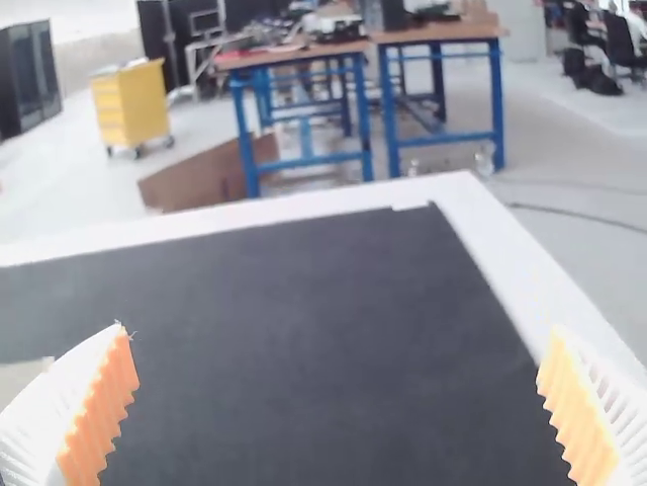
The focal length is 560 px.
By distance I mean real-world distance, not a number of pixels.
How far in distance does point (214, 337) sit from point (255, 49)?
263.3 centimetres

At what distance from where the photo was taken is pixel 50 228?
3425 millimetres

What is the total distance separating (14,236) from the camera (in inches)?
134.24

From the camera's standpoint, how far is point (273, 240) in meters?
0.941

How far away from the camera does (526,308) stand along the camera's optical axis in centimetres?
67.8

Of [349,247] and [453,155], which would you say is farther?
[453,155]

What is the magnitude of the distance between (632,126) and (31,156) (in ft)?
21.283

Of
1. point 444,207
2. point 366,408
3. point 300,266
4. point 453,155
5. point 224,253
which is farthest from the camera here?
point 453,155

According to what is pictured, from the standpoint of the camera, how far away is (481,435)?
0.478 metres

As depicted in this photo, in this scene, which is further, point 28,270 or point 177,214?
point 177,214

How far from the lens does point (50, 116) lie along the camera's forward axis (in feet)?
21.815

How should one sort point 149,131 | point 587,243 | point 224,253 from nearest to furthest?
1. point 224,253
2. point 587,243
3. point 149,131

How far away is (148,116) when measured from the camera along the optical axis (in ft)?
15.039

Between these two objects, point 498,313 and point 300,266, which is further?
point 300,266

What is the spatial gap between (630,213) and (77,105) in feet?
23.965

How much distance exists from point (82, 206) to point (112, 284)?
3.258 meters

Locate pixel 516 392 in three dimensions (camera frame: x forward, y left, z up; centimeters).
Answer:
(52.4, -18.8, -13.9)

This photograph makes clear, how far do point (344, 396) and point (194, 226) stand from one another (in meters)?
0.603

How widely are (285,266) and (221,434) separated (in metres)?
0.362

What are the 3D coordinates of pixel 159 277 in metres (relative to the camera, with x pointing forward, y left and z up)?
(0.863, 0.277, -0.037)

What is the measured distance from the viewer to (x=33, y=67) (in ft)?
20.361

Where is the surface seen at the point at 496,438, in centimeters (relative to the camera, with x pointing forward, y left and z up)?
(47.1, -15.3, -17.0)

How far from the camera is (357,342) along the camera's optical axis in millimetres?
643
